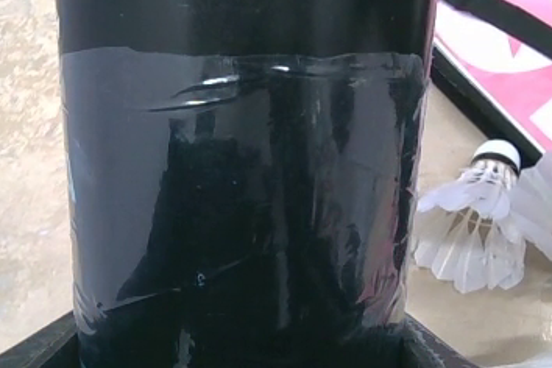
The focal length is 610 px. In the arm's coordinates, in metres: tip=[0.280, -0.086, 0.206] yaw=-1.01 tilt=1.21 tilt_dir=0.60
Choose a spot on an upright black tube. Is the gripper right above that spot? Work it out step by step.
Upright black tube: pixel (239, 153)
Where the gripper would land: (244, 320)
Offset right in the picture ≈ 0.009 m
Offset up in the picture ≈ 0.009 m
Picture right, in the arm's axes = (cos(yaw), sin(yaw)) = (cos(-1.01), sin(-1.01)) = (0.532, -0.847)
Picture up, in the arm's axes = (-sin(yaw), cos(yaw)) = (0.847, 0.532)
Move = offset right · picture right + offset up · picture up = 0.009 · (0.532, -0.847) + 0.009 · (0.847, 0.532) = (0.012, -0.003) m
Target = tip + move = (0.280, -0.086) + (0.012, -0.003) = (0.292, -0.089) m
Length of the move = √(0.012² + (-0.003)²) = 0.012 m
Lined up (within 0.02 m)? 0.012 < 0.02, so yes
